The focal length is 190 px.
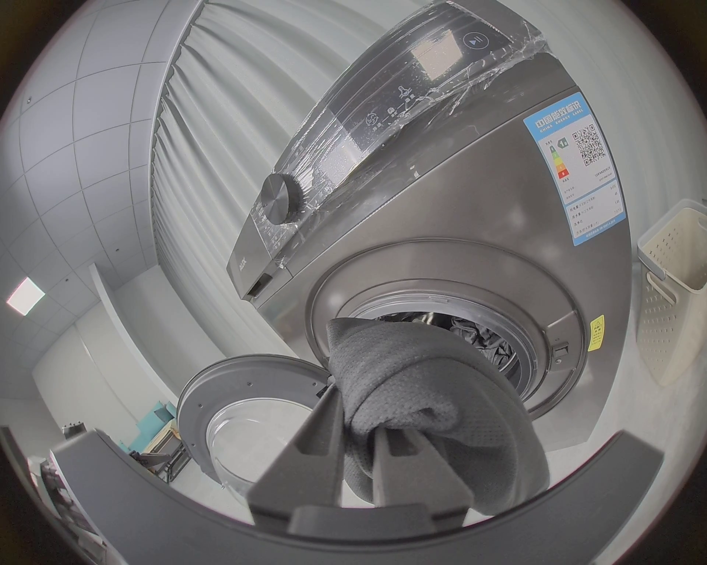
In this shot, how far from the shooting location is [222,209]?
1.036 metres

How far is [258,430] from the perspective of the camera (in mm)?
303

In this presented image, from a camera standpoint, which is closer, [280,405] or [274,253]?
[274,253]

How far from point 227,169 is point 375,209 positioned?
3.814ft

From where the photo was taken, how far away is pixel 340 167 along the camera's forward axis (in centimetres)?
15.5

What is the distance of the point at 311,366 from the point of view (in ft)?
1.208

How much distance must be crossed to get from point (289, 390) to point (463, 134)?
1.464 feet

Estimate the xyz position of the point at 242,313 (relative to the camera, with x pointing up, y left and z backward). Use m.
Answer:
(-0.293, 1.048, -1.633)

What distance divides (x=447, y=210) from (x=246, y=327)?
2064 mm

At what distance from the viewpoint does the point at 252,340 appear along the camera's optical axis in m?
1.864

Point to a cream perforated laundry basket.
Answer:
(675,288)

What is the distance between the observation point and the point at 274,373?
328 millimetres

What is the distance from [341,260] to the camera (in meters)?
0.221

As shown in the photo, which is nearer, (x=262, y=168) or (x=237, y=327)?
(x=262, y=168)

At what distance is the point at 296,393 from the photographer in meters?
0.339

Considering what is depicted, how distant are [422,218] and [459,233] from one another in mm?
35

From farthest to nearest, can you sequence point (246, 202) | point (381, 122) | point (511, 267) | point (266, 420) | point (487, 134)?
1. point (246, 202)
2. point (266, 420)
3. point (511, 267)
4. point (381, 122)
5. point (487, 134)

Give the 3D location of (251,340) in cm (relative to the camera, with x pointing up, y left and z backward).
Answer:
(-62.8, 112.1, -188.1)
